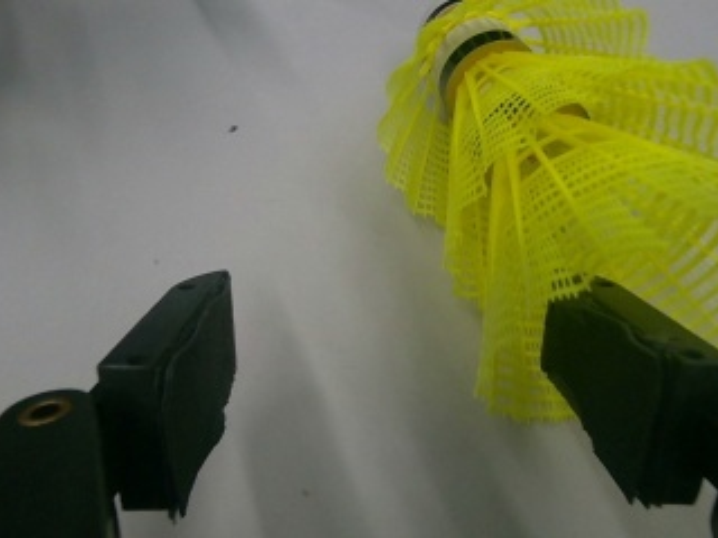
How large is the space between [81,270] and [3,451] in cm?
8.9

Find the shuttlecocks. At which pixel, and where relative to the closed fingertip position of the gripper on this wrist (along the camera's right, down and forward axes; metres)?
(573, 189), offset (0.029, -0.020, -0.030)

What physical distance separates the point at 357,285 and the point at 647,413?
0.250 ft

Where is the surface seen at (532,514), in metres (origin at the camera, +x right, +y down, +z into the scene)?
(0.036, 0.051, 0.101)

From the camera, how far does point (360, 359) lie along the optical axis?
0.119 metres

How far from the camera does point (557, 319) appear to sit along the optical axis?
0.084 m

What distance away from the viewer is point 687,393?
6.3 centimetres

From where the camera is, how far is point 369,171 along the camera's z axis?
151mm

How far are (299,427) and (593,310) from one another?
0.221 ft

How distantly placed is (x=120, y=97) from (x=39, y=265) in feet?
0.230

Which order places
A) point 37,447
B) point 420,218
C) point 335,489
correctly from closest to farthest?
point 37,447 < point 335,489 < point 420,218

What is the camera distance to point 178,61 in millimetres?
181

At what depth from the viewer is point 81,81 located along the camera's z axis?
0.175 meters

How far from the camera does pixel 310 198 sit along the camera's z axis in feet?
0.478

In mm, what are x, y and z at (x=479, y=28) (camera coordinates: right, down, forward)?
(32, -63, 128)

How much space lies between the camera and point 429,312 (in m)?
0.126

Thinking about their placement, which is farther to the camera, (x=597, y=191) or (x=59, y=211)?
(x=59, y=211)

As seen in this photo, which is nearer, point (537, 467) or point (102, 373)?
point (102, 373)
